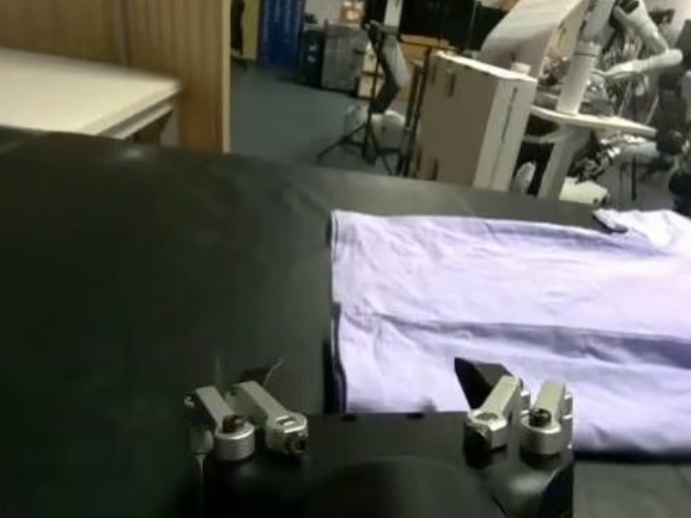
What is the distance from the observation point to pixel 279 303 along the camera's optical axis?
32.2cm

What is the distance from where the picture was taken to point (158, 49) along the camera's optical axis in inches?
45.54

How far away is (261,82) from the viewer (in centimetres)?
575.8

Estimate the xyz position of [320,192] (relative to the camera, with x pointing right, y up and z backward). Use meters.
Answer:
(-0.028, 0.074, -0.516)

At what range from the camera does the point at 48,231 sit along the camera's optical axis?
36.2 centimetres

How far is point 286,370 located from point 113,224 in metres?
0.22

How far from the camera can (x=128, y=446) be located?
208mm

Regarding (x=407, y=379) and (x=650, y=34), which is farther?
(x=650, y=34)

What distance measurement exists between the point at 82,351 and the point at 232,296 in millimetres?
97

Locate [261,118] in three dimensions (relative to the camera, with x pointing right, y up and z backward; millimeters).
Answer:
(-753, 1249, -4141)

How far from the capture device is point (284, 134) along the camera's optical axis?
3.83 metres

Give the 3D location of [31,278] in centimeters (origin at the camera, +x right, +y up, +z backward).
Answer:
(-20.8, -1.3, -30.8)

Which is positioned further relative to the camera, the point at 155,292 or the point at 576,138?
the point at 576,138

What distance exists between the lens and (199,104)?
106.7 centimetres

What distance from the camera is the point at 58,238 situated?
355 millimetres

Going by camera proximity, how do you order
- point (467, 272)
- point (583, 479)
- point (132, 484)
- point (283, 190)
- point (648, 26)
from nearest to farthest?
point (132, 484), point (583, 479), point (467, 272), point (283, 190), point (648, 26)

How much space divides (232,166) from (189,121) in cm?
64.6

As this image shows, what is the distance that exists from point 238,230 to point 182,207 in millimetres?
67

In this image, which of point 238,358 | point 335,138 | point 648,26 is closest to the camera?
point 238,358

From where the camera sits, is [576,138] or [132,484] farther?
[576,138]

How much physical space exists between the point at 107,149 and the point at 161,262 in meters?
0.27

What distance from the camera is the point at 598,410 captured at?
0.883ft

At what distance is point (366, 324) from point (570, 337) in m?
0.14
